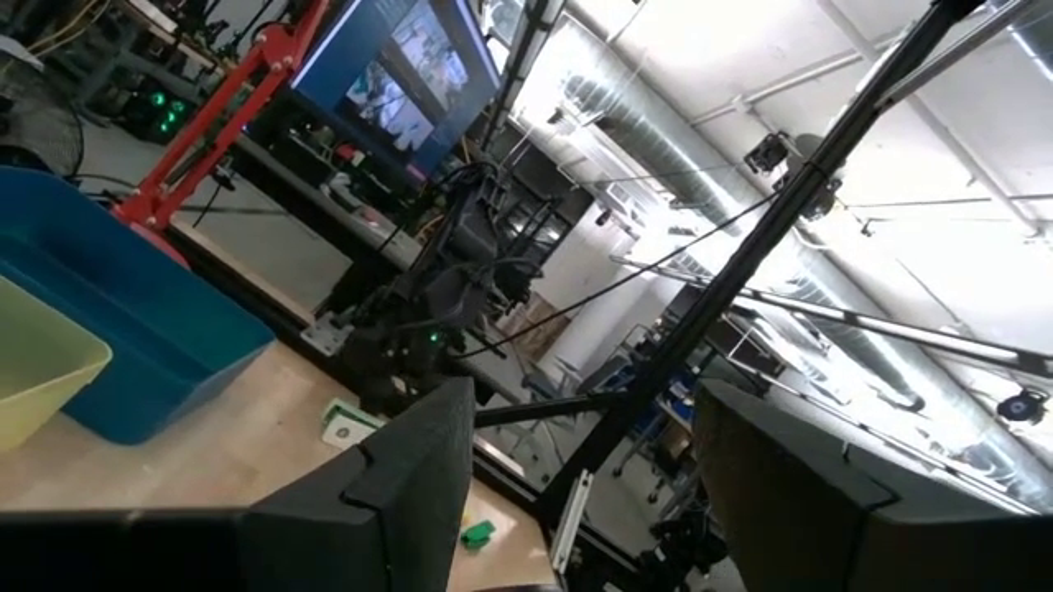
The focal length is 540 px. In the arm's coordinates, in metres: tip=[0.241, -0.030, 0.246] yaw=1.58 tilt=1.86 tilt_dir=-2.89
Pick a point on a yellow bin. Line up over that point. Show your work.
Yellow bin: pixel (56, 356)
Where the gripper would land: below the picture
Gap right in the picture ≈ -0.239 m
Gap up in the picture ≈ 0.223 m
Picture right, in the arm's axes = (cos(yaw), sin(yaw)) = (cos(1.58), sin(1.58)) = (-0.009, 1.000)
Picture up, in the arm's axes = (-sin(yaw), cos(yaw)) = (-1.000, -0.009)
Move = gap right · picture right + gap up · picture up = -0.239 · (-0.009, 1.000) + 0.223 · (-1.000, -0.009) = (-0.221, -0.241) m
New position = tip + move = (0.241, -0.030) + (-0.221, -0.241) = (0.020, -0.271) m
Distance to move = √((-0.221)² + (-0.241)²) = 0.327 m
Lined up before the move (within 0.02 m)? 0.327 ≥ 0.02, so no
